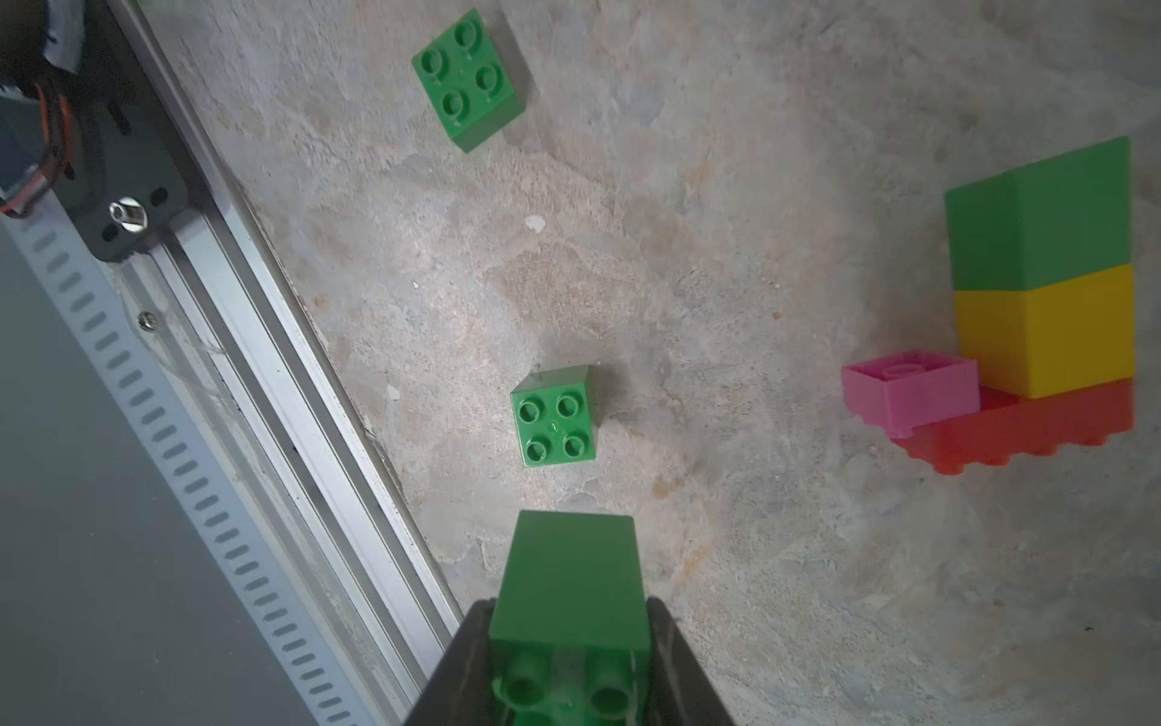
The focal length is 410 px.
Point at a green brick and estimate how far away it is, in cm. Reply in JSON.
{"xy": [461, 71], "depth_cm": 16.9}
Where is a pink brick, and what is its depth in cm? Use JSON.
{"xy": [909, 389], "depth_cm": 15.9}
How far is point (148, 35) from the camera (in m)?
0.204
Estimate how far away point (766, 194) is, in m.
0.180
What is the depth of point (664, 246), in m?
0.190
